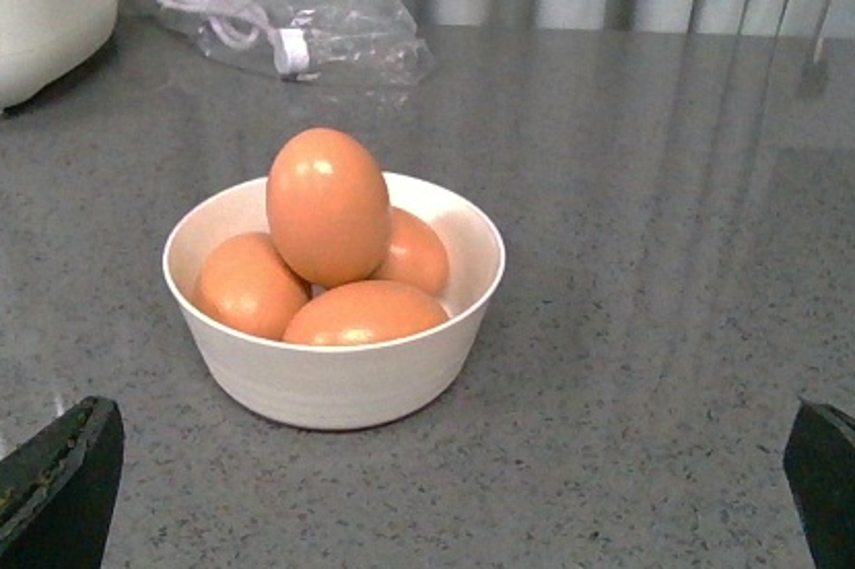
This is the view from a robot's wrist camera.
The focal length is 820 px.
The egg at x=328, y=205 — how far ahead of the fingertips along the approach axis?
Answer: 15.9 centimetres.
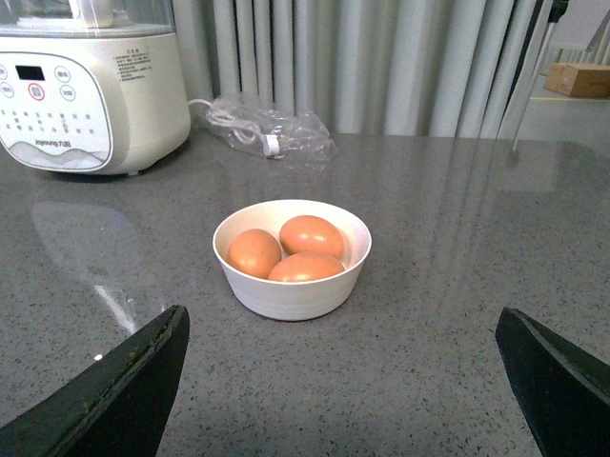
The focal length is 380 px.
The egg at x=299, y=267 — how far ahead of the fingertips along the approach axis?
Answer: 13.7 centimetres.
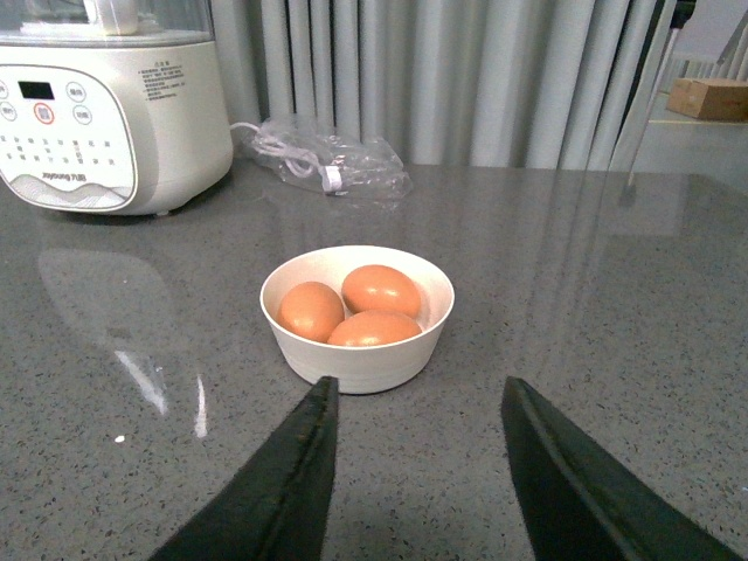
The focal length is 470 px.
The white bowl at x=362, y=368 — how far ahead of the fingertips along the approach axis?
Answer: 11.8 centimetres.
